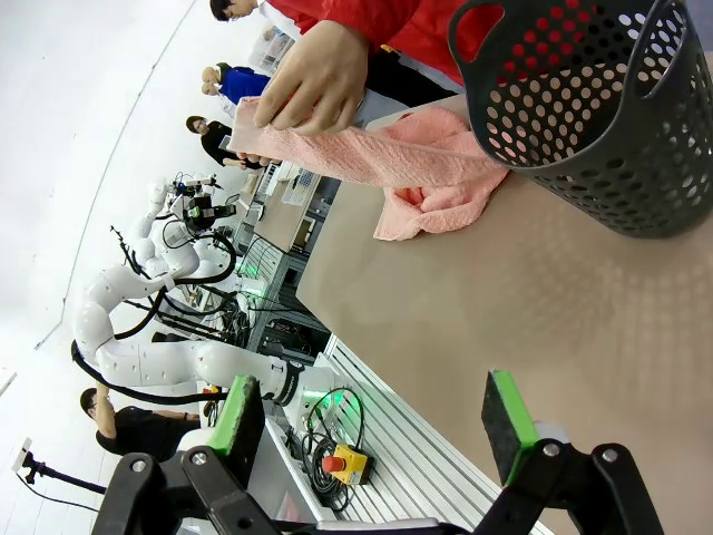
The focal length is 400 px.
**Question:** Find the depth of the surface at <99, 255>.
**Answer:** 119.2 in

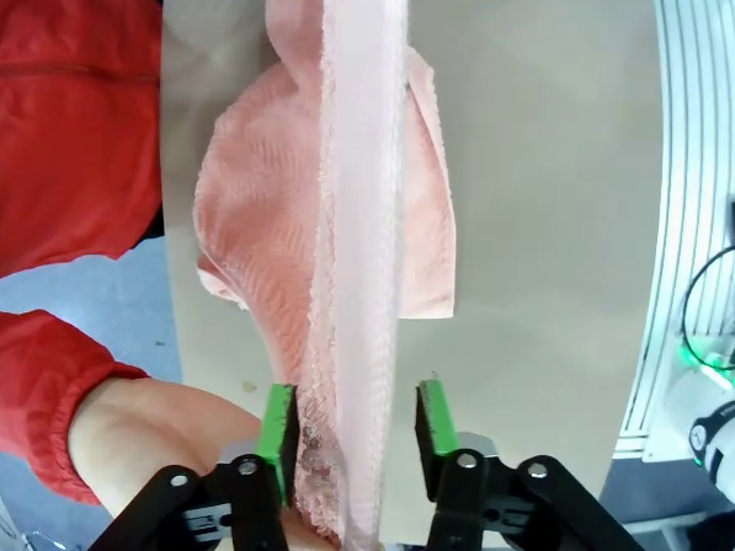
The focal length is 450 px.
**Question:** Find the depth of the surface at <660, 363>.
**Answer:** 24.0 in

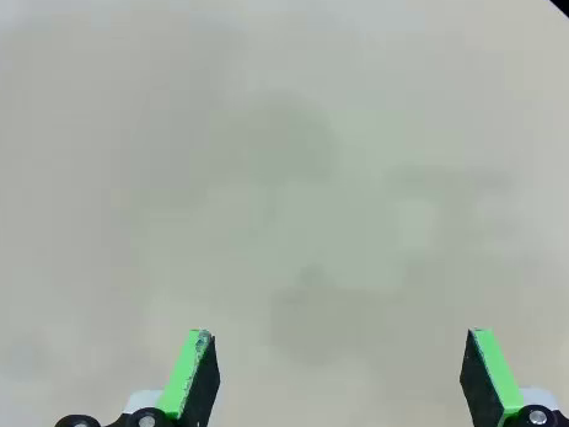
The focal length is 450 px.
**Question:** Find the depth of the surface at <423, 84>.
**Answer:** 11.0 in

